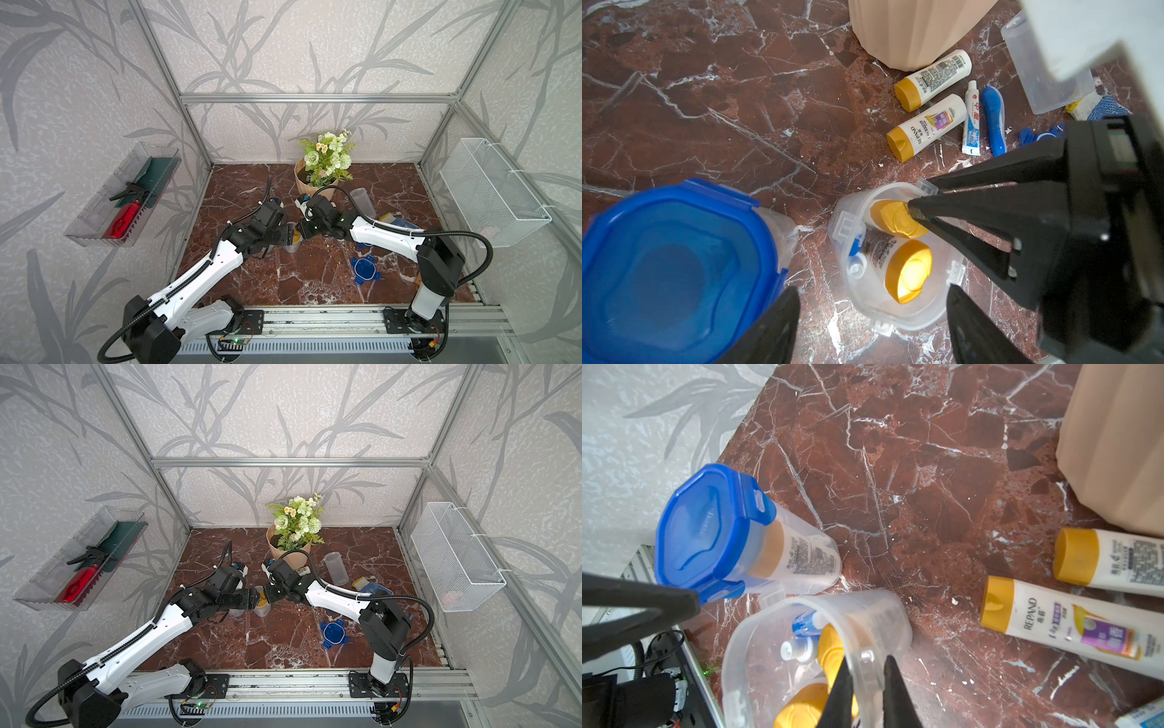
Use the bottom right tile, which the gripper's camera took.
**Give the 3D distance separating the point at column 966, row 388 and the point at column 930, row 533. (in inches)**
approx 6.8 in

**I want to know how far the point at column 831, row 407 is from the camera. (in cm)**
32.3 cm from the camera.

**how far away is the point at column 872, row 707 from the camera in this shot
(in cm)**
The depth is 8.2 cm.

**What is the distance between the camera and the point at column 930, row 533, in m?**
The point at column 930, row 533 sits about 0.223 m away.

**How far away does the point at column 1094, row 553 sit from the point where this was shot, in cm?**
Maybe 15.1 cm.

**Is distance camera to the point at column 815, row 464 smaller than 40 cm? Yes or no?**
Yes

